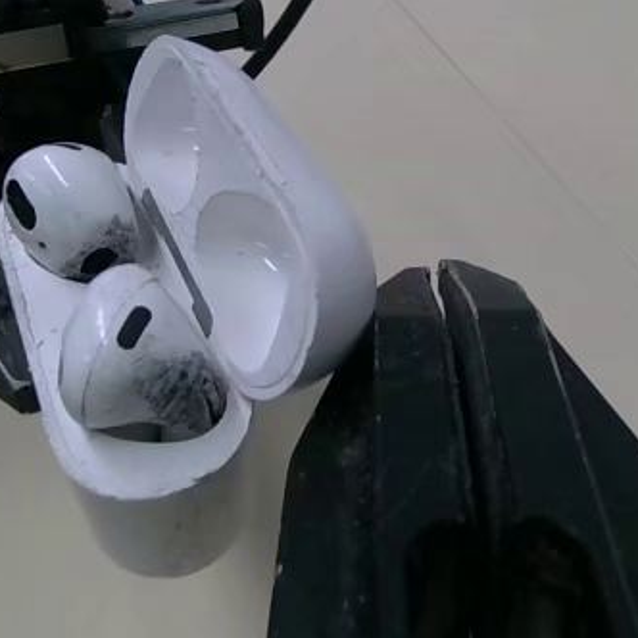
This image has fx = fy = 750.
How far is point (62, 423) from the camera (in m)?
0.076
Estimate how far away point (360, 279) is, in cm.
7.2
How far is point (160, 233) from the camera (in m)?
0.096
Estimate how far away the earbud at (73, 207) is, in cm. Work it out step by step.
Physical size ~ 1.4 cm
Edge pixels: (15, 235), (125, 184)
Size in the image = sqrt((125 - 15)**2 + (235 - 184)**2) = 121 px
Depth = focal length * physical size / size in the image = 750 * 1.4 / 121 = 8.7 cm
